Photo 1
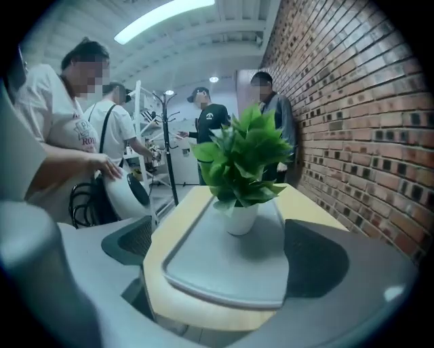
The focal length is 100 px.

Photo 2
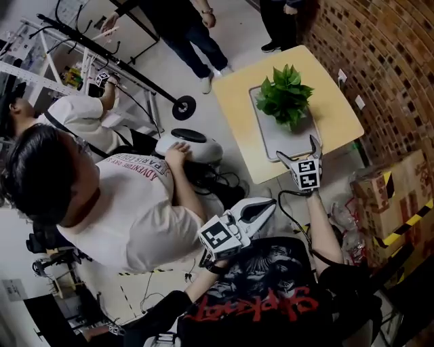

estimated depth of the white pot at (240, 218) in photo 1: 23.9 cm
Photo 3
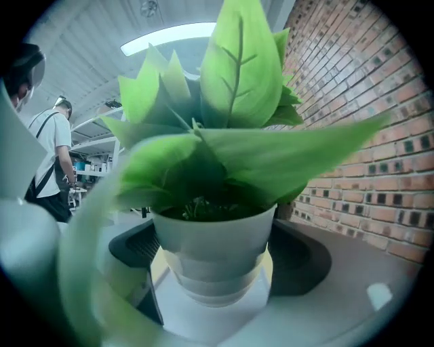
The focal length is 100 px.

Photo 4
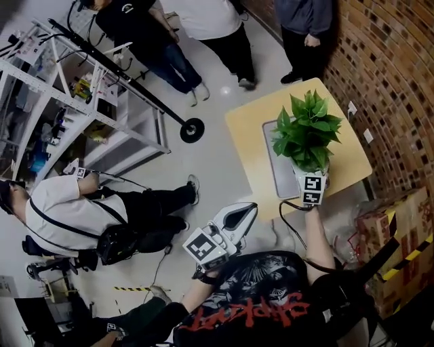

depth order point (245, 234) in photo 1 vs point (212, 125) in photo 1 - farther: point (212, 125) in photo 1
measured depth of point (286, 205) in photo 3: 81.6 cm
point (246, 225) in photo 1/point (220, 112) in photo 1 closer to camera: point (246, 225) in photo 1
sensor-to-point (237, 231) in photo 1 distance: 26.0 cm
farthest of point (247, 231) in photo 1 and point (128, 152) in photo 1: point (128, 152) in photo 1
